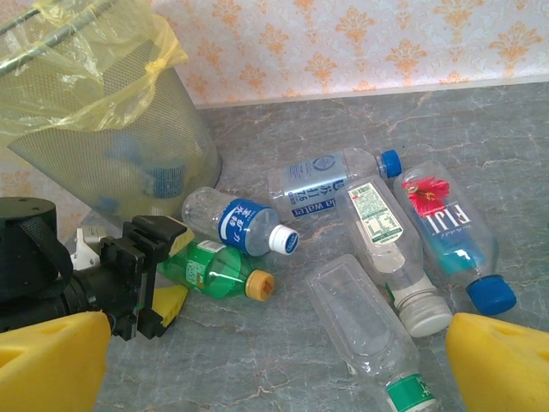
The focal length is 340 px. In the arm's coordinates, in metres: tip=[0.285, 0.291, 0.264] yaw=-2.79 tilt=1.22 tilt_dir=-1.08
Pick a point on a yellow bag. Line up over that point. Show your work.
Yellow bag: at (103, 129)
Spot straight below the gripper: below the image
Gap right in the image ~ -0.217 m
Gap up in the image ~ 0.261 m
Image right, in the arm's axes = (cos(yaw), sin(yaw)) = (cos(-2.79), sin(-2.79)) = (-0.939, -0.344)
Image up, in the arm's axes = (-sin(yaw), cos(yaw)) = (0.344, -0.939)
Move = gap right * image right + gap up * image up = -0.217 * (-0.939, -0.344) + 0.261 * (0.344, -0.939) = (0.294, -0.170) m
Goal = tip + move = (0.285, 0.291) + (0.294, -0.170) = (0.579, 0.121) m
Length of the move = sqrt(0.294**2 + (-0.170)**2) = 0.340 m
Lined up to begin with (within 0.02 m)? 0.340 >= 0.02, so no
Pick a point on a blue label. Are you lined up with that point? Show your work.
Blue label: at (240, 225)
Spot straight below the gripper: below the image
Gap right in the image ~ -0.114 m
Gap up in the image ~ 0.201 m
Image right, in the arm's axes = (cos(yaw), sin(yaw)) = (cos(-2.79), sin(-2.79)) = (-0.939, -0.344)
Image up, in the arm's axes = (-sin(yaw), cos(yaw)) = (0.344, -0.939)
Move = gap right * image right + gap up * image up = -0.114 * (-0.939, -0.344) + 0.201 * (0.344, -0.939) = (0.176, -0.150) m
Goal = tip + move = (0.285, 0.291) + (0.176, -0.150) = (0.461, 0.141) m
Length of the move = sqrt(0.176**2 + (-0.150)**2) = 0.231 m
Lined up (within 0.02 m)? 0.231 >= 0.02, so no
